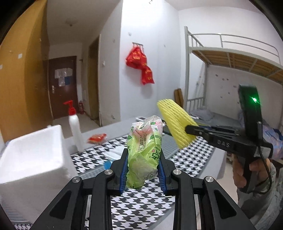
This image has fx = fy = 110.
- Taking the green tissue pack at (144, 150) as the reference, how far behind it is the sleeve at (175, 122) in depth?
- About 0.12 meters
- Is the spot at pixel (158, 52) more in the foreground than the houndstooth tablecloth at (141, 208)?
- No
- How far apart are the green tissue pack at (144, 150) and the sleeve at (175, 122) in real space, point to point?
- About 0.14 meters
